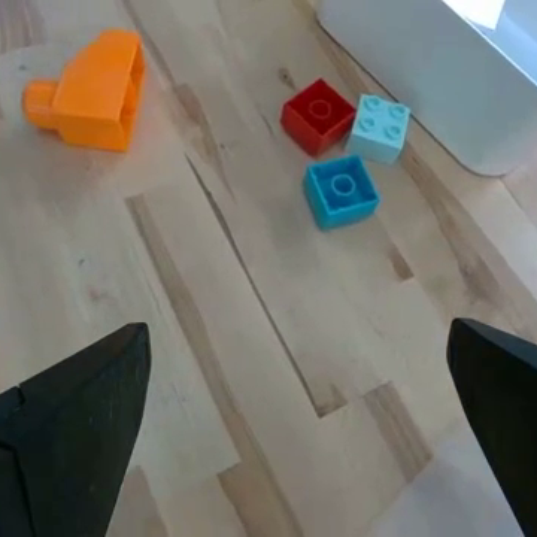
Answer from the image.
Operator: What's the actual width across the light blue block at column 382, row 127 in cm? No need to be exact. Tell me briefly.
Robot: It measures about 3 cm.
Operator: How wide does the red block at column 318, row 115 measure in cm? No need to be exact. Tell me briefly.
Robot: About 4 cm across.
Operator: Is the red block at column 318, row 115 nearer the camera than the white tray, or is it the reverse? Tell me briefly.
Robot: Pretty sure it's the white tray.
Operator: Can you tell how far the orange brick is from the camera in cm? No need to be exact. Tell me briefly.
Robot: Around 26 cm.
